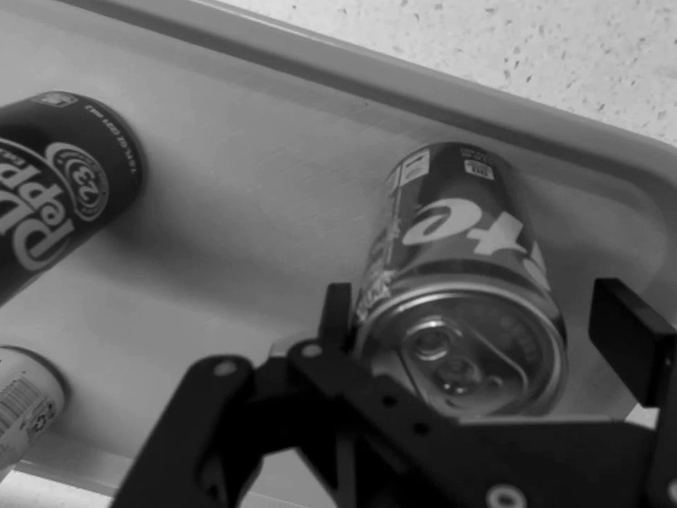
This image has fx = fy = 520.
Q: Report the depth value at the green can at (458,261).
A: About 129 millimetres
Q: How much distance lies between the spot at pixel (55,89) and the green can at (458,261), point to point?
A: About 184 millimetres
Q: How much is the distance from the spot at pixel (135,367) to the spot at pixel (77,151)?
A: About 136 millimetres
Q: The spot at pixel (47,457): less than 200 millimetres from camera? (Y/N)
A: N
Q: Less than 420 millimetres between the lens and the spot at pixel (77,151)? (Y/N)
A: Y
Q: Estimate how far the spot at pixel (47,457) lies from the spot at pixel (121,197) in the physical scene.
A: About 200 millimetres
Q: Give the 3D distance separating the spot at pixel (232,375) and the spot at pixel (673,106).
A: About 181 millimetres
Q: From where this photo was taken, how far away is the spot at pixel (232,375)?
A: About 110 millimetres
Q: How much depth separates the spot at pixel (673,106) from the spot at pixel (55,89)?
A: About 37 millimetres
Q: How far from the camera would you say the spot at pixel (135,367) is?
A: About 285 millimetres
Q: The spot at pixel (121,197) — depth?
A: About 213 millimetres
